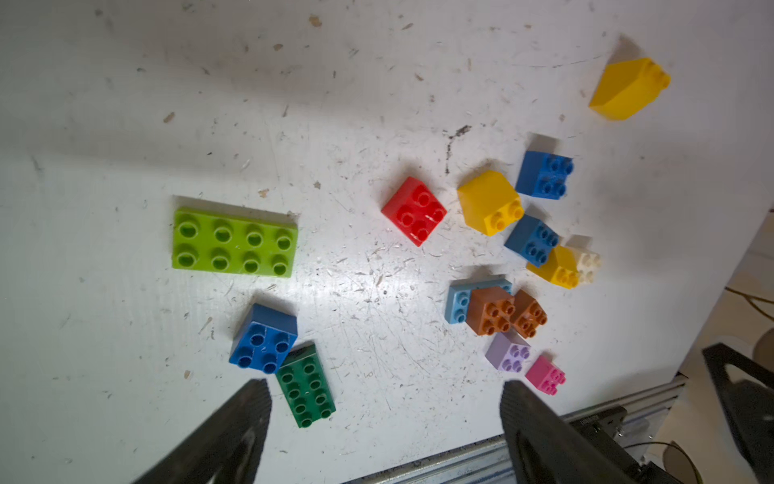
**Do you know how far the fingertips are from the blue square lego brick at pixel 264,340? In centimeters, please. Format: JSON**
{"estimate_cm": 10.4}

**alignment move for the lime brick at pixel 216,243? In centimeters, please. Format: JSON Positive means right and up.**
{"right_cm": -9.6, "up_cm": 1.9}

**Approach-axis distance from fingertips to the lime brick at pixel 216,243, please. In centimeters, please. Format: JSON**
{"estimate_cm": 7.3}

